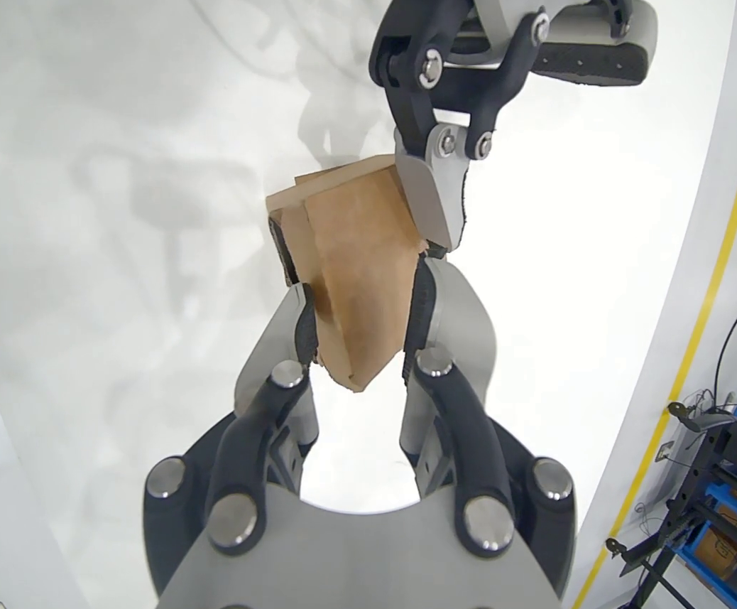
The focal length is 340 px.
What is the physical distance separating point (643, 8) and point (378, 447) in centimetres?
33.8

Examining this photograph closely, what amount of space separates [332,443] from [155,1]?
32.8 cm

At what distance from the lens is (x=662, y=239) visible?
32.7 cm

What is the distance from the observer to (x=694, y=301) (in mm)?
1434

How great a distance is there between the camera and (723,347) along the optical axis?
1.668 metres

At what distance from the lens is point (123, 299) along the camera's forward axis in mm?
216

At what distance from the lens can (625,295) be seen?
0.339m

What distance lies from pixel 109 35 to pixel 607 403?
0.547 meters

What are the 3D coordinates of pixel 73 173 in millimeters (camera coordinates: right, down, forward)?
(-169, -74, 184)

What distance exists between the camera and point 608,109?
258mm

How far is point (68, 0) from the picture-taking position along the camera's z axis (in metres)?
0.154

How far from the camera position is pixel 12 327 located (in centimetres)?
20.4

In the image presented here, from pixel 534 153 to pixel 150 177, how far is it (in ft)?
0.880

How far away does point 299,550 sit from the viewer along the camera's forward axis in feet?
0.184

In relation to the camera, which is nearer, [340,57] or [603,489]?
[340,57]

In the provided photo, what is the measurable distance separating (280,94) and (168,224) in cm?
10.5

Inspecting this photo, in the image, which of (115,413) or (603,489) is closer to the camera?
(115,413)

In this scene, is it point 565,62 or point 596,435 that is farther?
point 596,435

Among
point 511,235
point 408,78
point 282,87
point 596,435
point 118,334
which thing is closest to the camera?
point 408,78

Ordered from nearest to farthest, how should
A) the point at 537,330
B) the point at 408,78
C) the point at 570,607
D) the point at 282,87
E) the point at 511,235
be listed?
the point at 408,78 → the point at 282,87 → the point at 511,235 → the point at 537,330 → the point at 570,607

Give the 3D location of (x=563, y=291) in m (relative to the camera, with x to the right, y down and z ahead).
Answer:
(0.180, -0.011, 0.314)

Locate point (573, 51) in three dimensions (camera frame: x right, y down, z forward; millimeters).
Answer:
(91, -113, 140)

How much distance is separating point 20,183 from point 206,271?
10.9cm
